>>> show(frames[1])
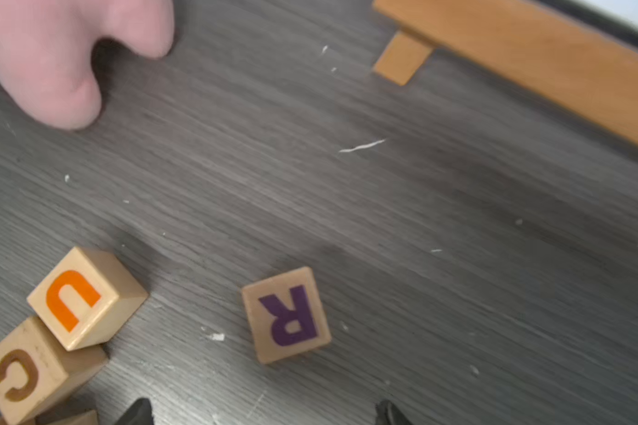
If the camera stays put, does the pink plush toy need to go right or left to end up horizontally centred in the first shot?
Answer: right
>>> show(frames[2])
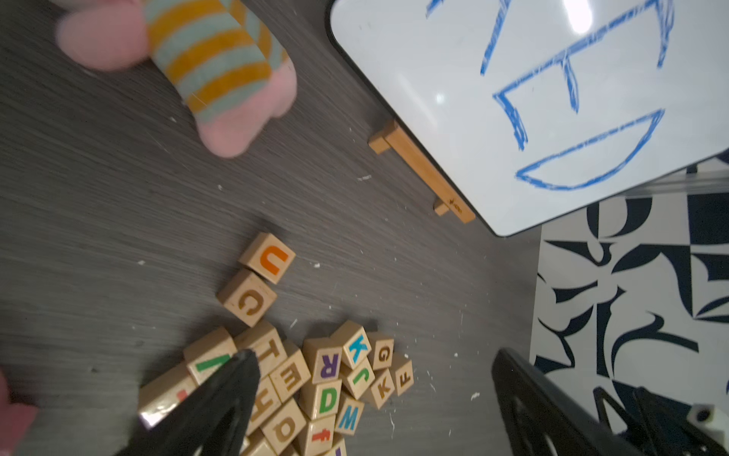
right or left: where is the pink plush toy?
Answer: left
